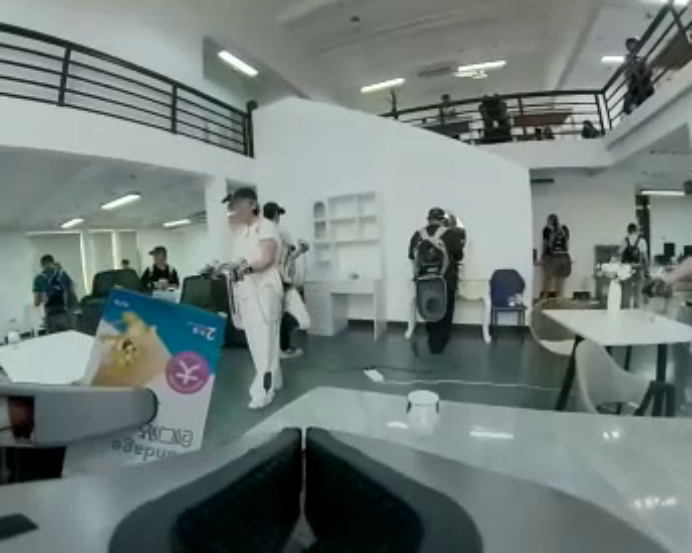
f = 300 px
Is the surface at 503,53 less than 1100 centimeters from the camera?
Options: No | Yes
Yes
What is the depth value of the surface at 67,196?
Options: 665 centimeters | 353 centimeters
353 centimeters
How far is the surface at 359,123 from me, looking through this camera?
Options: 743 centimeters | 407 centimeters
407 centimeters
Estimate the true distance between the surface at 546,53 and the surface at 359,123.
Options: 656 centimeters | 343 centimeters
656 centimeters
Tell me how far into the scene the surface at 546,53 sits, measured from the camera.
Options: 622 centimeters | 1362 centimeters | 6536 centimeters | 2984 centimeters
622 centimeters
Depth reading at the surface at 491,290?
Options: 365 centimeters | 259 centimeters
365 centimeters
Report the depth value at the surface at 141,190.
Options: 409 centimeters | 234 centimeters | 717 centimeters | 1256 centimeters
409 centimeters
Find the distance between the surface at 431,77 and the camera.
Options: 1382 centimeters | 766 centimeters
766 centimeters
